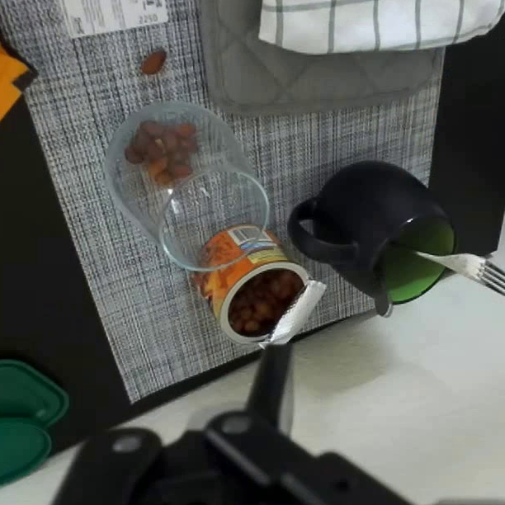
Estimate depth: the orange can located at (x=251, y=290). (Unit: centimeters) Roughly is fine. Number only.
51

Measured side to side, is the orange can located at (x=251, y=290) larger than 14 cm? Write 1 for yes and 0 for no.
0

